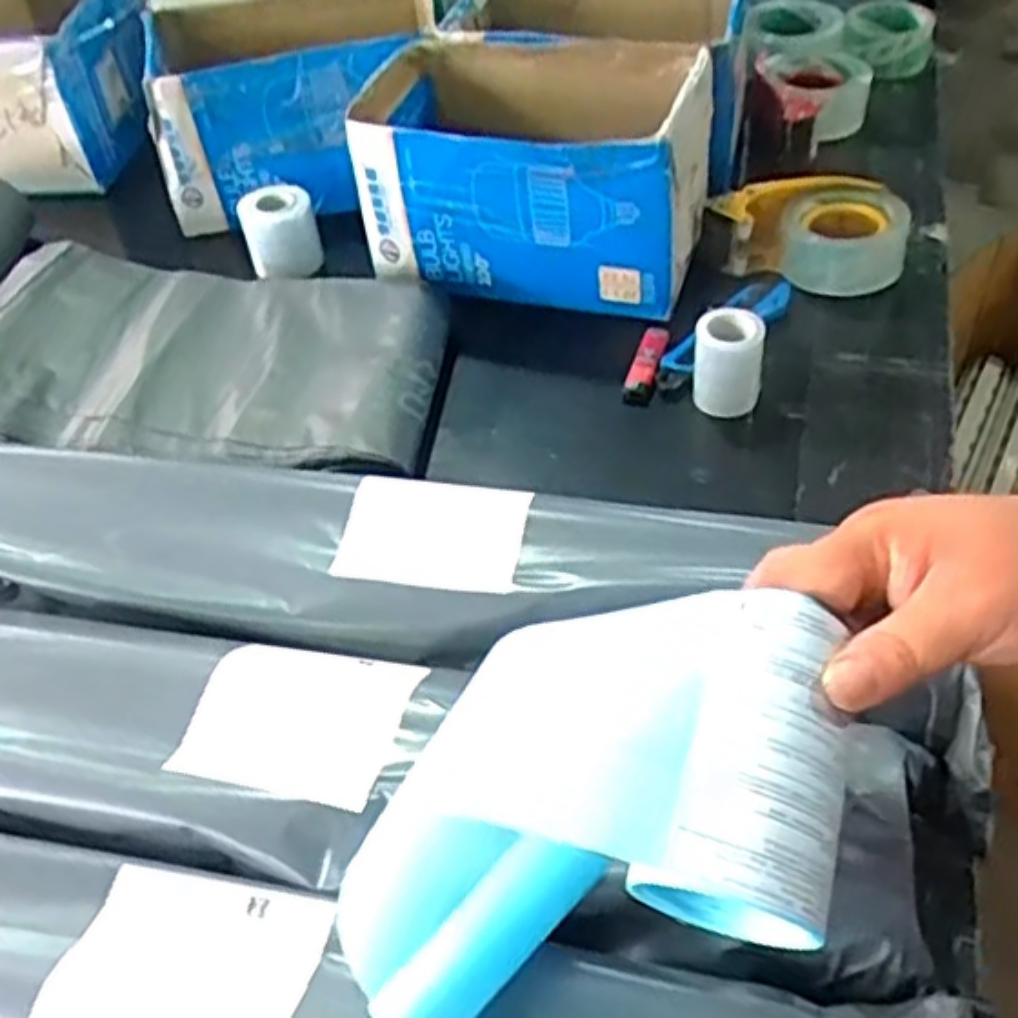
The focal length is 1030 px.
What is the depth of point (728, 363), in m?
0.755
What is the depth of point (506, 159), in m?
0.832
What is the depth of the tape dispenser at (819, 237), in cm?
88.2
